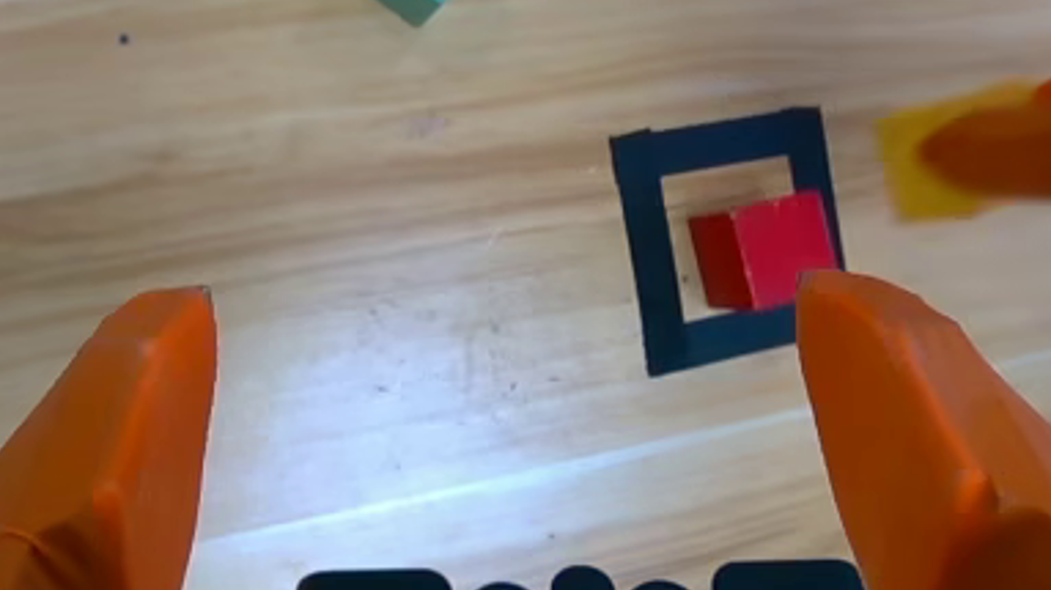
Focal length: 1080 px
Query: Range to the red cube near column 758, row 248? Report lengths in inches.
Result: 16.8 inches.
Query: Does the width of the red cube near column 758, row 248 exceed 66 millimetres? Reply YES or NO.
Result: NO.
